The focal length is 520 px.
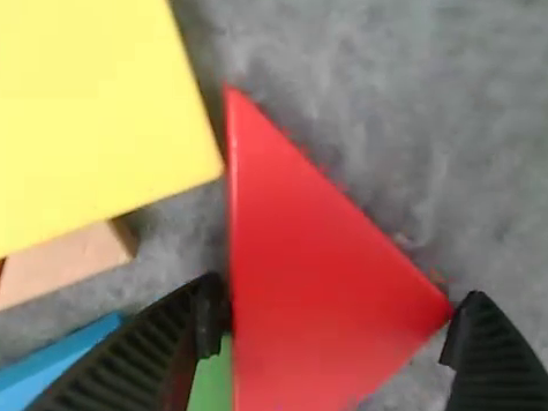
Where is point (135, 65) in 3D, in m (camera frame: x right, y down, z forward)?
(-0.023, -0.024, 0.088)

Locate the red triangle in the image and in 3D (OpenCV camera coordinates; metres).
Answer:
[303,278], at (0.006, 0.015, 0.107)

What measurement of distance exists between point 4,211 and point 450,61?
3.46 inches

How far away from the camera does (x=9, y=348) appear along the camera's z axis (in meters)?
0.124

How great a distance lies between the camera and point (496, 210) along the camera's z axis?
0.373 feet

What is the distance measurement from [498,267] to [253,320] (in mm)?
57

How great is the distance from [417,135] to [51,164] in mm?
70

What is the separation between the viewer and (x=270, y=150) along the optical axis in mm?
98

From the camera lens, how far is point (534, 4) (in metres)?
0.099

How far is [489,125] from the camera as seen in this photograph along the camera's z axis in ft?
0.350

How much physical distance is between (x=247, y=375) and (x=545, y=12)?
0.308 feet

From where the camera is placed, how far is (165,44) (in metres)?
0.088

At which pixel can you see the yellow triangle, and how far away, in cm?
(62,127), 8.9 cm

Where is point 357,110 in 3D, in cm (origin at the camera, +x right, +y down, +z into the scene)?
(1.7, -1.9, 10.4)

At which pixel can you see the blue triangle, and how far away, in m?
[28,382], 0.114 m

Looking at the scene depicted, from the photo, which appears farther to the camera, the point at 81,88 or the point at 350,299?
the point at 350,299

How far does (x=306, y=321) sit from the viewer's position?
0.111 metres

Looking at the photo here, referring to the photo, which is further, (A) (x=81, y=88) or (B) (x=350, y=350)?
(B) (x=350, y=350)

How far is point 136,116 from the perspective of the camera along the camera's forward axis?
0.090 meters
